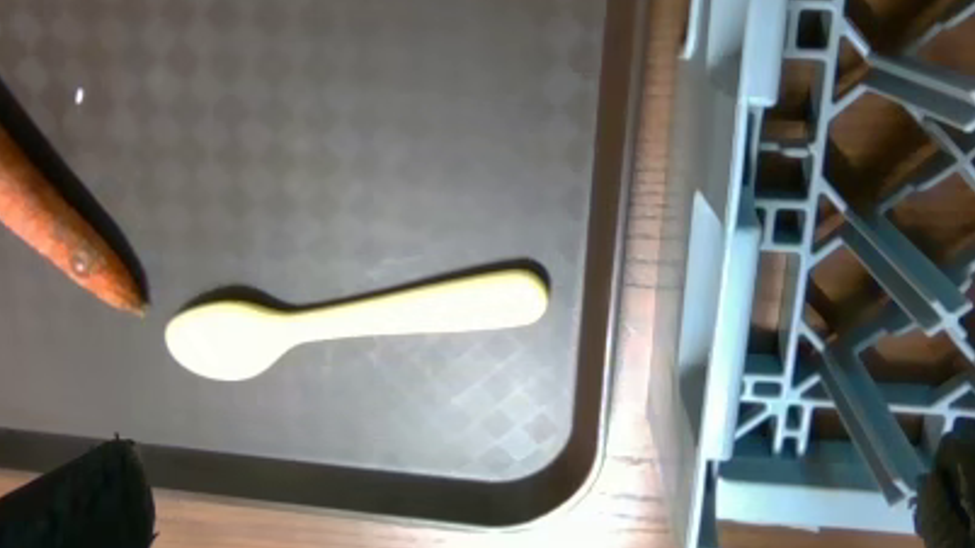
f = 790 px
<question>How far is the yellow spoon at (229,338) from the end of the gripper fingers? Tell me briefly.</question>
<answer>The fingertips are 25.5 cm from the yellow spoon.</answer>
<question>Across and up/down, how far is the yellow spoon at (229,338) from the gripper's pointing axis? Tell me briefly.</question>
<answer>Move 12.0 cm to the left and 10.7 cm down.</answer>
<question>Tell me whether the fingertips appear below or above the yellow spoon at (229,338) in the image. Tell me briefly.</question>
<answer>In the image, the fingertips are below the yellow spoon at (229,338).</answer>
